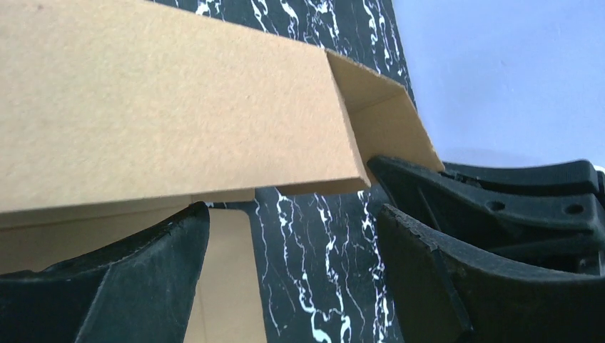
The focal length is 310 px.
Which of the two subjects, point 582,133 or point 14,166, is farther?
point 582,133

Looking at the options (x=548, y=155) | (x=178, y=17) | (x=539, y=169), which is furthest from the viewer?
(x=548, y=155)

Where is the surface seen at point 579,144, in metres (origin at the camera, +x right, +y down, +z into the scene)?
(0.452, -0.047, 0.486)

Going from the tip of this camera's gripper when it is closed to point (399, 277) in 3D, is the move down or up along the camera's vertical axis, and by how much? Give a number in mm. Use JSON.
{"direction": "down", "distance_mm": 21}

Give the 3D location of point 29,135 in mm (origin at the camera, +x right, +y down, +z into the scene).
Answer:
(-59, -9, 67)

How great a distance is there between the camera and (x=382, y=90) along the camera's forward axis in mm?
186

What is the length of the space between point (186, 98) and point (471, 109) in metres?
0.64

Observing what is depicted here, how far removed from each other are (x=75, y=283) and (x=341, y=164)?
9.0 centimetres

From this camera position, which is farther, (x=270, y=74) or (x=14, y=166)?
(x=270, y=74)

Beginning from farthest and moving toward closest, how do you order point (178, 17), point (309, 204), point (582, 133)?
point (582, 133)
point (309, 204)
point (178, 17)

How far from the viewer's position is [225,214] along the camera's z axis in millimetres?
296

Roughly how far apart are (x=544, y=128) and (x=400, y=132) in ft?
1.56

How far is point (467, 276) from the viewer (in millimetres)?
71

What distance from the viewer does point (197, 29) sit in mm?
98

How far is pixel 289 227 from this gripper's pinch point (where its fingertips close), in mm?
211

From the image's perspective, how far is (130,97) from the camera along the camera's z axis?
0.265ft

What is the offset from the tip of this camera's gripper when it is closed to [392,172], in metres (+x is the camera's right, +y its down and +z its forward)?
(0.065, -0.019, 0.054)

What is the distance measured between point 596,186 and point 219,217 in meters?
0.27

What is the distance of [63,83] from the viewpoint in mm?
73

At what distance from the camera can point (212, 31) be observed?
0.333 ft

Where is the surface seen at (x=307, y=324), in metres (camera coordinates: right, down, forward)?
(0.012, 0.169, 0.347)

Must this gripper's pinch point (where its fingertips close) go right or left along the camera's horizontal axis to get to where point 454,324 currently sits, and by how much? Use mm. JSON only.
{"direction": "right", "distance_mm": 42}

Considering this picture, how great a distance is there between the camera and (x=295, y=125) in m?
0.11

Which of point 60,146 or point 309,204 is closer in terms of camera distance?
point 60,146

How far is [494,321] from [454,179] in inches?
5.94

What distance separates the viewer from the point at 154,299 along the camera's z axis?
3.64 inches
